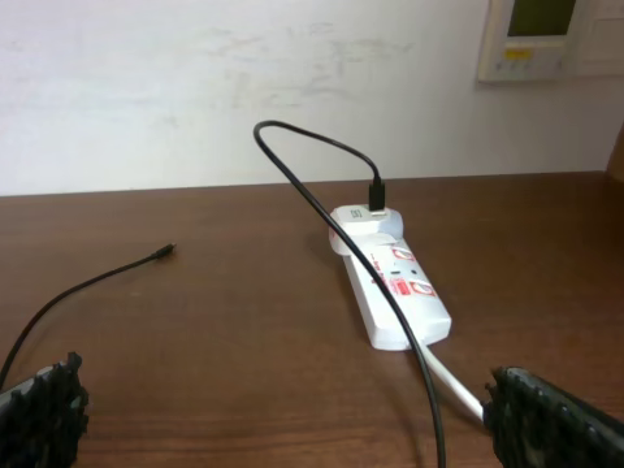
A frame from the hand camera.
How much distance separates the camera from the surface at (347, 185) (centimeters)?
I'd say 61.8 centimeters.

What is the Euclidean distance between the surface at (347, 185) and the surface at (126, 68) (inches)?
Approximately 13.1 inches.

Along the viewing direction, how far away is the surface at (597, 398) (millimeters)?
Estimated at 302 millimeters.

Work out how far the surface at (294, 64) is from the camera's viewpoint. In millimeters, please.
I'd say 545 millimeters.

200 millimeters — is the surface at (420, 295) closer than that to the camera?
No

